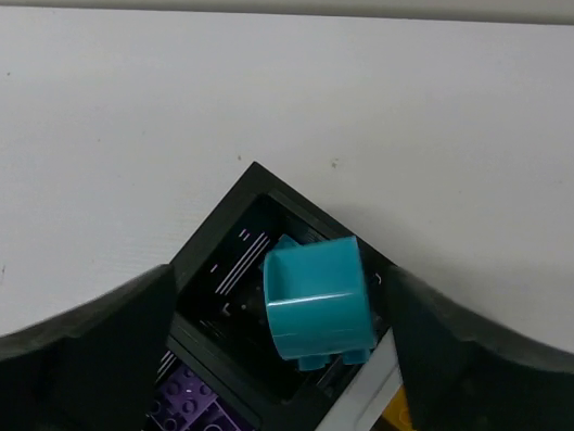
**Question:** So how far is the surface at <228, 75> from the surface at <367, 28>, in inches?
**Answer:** about 5.3 inches

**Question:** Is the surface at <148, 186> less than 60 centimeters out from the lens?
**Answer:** yep

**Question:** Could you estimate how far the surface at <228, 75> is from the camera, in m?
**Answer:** about 0.391 meters

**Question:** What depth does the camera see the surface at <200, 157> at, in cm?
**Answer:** about 37.3 centimeters

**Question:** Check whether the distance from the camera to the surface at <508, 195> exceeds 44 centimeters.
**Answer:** nope

